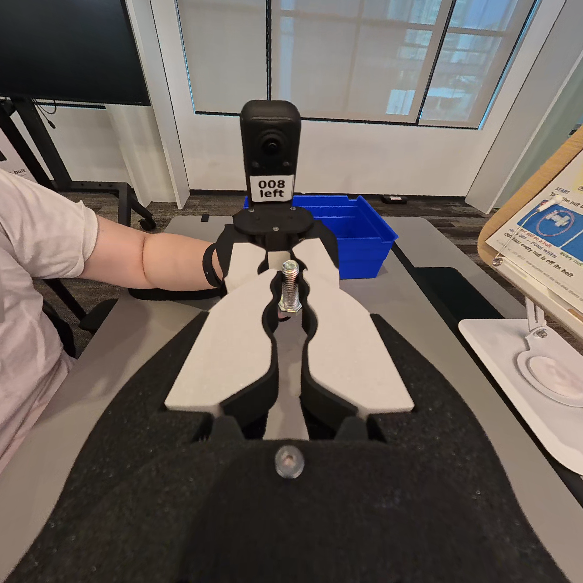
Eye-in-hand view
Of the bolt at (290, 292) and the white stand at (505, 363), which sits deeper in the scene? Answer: The white stand.
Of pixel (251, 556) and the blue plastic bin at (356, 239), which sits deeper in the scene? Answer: The blue plastic bin at (356, 239).
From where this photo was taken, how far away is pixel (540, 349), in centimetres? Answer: Roughly 38.3 cm.
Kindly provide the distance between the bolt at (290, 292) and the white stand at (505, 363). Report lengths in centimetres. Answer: Roughly 40.6 cm.
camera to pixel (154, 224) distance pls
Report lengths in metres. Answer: Roughly 2.089 m.
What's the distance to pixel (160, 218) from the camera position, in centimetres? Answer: Roughly 230.3 cm.
